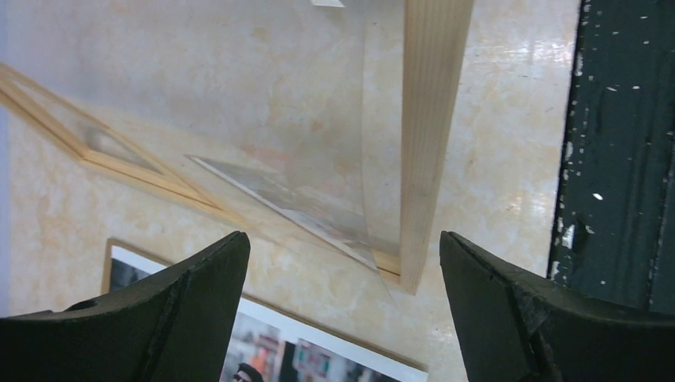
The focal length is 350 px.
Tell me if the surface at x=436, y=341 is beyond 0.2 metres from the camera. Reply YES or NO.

YES.

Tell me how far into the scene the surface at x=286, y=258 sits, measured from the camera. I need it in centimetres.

35 centimetres.

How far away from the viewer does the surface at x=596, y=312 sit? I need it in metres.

0.07 metres.

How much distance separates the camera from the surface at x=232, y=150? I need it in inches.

14 inches.

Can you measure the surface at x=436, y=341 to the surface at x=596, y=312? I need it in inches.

10 inches.

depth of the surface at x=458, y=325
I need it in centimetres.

12 centimetres.

